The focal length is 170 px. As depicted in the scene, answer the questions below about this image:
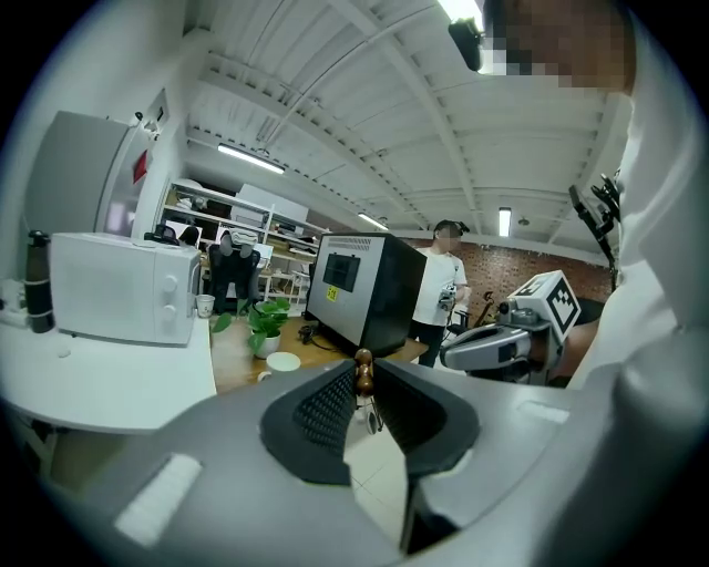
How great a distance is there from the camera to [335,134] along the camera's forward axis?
6.386 ft

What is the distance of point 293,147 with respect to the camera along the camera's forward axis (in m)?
2.33

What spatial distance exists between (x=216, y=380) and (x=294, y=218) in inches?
138.76

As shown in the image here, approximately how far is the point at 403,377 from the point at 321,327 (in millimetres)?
775

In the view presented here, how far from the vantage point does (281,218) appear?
125.48 inches

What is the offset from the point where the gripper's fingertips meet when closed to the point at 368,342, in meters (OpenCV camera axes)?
(0.028, 0.164, 0.471)

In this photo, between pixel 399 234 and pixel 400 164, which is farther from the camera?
pixel 399 234

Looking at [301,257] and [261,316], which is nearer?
[261,316]

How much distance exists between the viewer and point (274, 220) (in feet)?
10.30

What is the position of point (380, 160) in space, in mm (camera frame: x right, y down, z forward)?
(361, -1993, 2353)

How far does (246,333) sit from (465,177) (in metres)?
3.00

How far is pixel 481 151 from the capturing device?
4.990 feet

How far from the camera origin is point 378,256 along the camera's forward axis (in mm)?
559

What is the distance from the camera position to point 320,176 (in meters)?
3.21

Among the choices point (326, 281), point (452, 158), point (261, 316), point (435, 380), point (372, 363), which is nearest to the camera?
point (435, 380)

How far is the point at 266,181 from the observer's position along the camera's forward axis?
3.23 m

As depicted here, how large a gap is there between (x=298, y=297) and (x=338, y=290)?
10.256 feet

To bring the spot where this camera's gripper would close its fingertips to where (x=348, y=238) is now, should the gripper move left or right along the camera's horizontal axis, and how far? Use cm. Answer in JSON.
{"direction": "left", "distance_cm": 4.8}

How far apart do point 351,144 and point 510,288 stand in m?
4.31

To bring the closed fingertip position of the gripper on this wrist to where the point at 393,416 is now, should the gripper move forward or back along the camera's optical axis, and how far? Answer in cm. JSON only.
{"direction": "back", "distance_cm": 2.5}

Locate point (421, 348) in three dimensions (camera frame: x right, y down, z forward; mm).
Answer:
(360, 377, 885)

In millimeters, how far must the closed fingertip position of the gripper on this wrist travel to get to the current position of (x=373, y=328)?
491

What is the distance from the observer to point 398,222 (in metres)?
4.68

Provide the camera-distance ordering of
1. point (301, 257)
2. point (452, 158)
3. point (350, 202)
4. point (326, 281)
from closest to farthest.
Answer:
point (326, 281), point (452, 158), point (301, 257), point (350, 202)

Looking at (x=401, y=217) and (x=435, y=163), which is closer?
(x=435, y=163)

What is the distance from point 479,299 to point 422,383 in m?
4.42

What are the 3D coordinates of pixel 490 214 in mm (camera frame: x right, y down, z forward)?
(2794, -1447, 2864)
